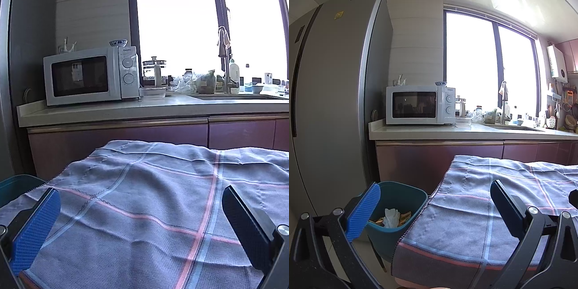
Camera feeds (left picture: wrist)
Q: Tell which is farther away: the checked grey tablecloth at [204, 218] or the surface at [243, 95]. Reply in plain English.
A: The surface at [243, 95] lies farther out.
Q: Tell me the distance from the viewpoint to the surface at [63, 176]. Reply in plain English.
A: 375 mm, roughly.
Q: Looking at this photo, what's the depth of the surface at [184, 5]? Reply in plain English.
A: It's 1184 mm away.
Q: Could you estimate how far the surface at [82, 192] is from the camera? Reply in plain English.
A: I'd say 308 mm.
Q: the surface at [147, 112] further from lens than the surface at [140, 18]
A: nope
